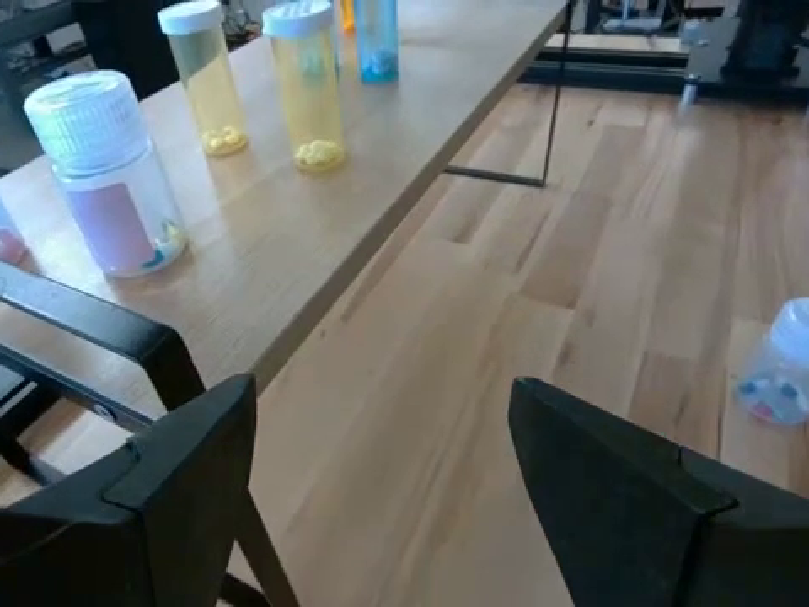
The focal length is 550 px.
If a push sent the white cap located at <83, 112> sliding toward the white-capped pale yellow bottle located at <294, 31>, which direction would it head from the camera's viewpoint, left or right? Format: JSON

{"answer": "right"}

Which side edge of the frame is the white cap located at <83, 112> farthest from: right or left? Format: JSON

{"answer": "right"}

